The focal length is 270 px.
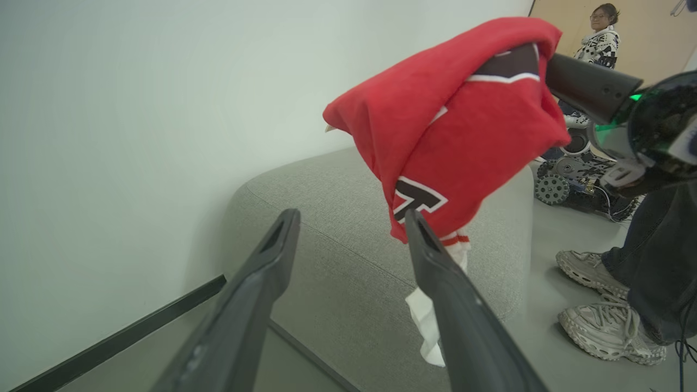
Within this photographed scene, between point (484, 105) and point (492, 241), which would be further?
point (492, 241)

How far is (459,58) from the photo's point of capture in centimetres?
12.1

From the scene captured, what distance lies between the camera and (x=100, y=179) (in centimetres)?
37.2

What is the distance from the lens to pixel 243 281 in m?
0.073

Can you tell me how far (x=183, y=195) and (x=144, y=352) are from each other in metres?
0.323

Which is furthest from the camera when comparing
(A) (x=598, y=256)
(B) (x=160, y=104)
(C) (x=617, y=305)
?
(A) (x=598, y=256)

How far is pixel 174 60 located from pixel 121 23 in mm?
75

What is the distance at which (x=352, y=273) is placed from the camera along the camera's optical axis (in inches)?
15.23

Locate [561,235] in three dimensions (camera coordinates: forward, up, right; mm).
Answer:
(1291, -141, 1060)

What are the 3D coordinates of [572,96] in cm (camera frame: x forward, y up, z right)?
(16.3, 7.2, 14.3)

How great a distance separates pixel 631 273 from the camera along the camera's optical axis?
79.9cm

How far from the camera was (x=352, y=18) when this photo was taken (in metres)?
0.638

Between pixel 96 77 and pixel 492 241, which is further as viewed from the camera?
pixel 492 241

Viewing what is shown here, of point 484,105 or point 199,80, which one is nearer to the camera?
point 484,105

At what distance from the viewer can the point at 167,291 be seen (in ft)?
1.799

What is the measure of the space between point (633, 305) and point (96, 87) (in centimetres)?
120.5

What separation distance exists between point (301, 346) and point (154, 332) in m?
0.316

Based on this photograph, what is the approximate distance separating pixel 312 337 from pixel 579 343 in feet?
2.456

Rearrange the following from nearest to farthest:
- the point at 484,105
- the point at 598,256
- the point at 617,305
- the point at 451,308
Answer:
the point at 451,308 → the point at 484,105 → the point at 617,305 → the point at 598,256

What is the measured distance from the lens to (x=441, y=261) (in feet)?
0.273

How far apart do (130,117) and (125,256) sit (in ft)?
0.795

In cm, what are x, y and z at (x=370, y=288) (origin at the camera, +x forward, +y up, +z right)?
(37.5, -11.5, 2.8)

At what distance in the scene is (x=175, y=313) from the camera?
0.574 metres
